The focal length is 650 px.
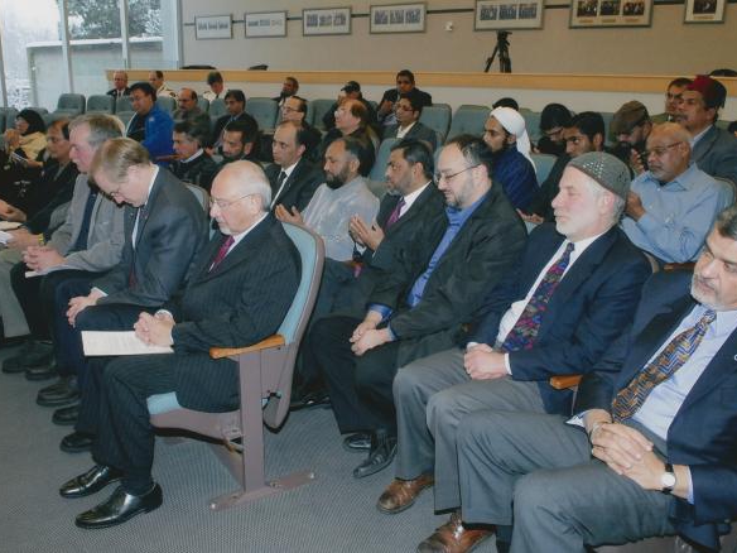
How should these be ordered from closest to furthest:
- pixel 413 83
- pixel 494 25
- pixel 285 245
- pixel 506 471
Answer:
pixel 506 471 < pixel 285 245 < pixel 413 83 < pixel 494 25

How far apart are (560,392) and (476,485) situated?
430 millimetres

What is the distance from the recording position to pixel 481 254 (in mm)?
2440

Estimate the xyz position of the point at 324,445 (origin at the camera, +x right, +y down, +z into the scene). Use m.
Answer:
(-0.19, 0.73, 2.84)

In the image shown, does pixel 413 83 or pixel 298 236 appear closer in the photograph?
pixel 298 236

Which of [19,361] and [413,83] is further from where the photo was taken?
[413,83]

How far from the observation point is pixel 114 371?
7.23ft

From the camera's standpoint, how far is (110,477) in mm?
2484

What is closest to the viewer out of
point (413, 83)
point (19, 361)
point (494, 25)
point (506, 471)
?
point (506, 471)

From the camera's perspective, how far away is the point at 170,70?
1240 centimetres

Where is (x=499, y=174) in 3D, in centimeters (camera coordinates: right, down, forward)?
(78, -61, 396)

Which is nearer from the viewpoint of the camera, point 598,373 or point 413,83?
point 598,373

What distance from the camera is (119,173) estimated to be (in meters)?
2.65

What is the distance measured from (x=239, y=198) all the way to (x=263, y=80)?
849cm

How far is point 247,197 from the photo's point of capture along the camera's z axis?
234 cm

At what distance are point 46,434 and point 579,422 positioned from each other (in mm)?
2279

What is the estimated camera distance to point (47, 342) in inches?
142

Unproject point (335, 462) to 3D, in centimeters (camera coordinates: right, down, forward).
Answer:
(-14, 77, 270)

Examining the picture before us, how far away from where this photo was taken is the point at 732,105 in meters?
6.00

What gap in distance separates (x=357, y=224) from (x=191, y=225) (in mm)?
762

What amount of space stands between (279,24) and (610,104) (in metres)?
7.32

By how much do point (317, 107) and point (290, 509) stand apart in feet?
22.3

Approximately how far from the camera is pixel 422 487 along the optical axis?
245cm
